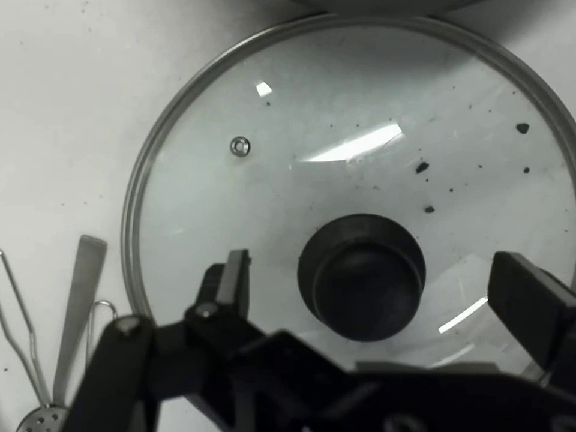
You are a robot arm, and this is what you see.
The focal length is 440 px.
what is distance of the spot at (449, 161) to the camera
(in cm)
24.1
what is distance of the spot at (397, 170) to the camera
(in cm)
24.3
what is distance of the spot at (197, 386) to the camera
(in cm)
11.7
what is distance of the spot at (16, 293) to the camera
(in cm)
26.5
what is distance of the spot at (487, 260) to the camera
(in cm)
25.1
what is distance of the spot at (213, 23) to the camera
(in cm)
23.1
